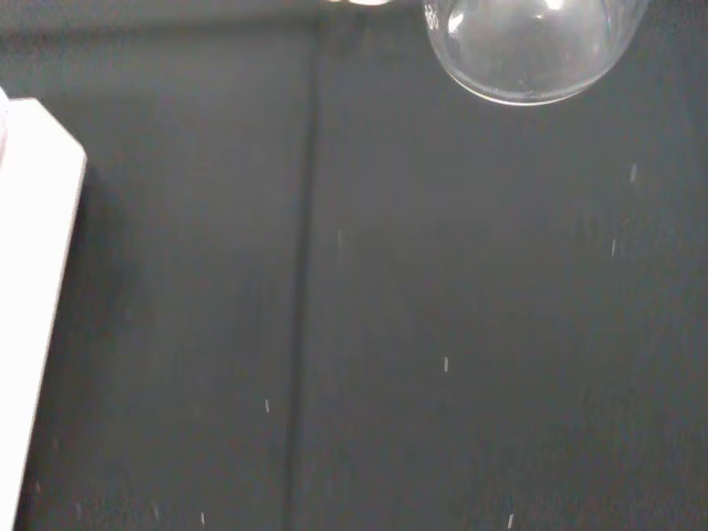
> Estimate the distance between the camera and the balance near <28, 278>.
Options: 14 inches | 8 inches
14 inches
> More than 10 inches between the camera and the spot at <381, 154>?
Options: Yes | No
Yes
> If I'm looking through this camera, how far away is the spot at <339, 107>?
Options: 30 inches | 16 inches | 9 inches | 5 inches
16 inches
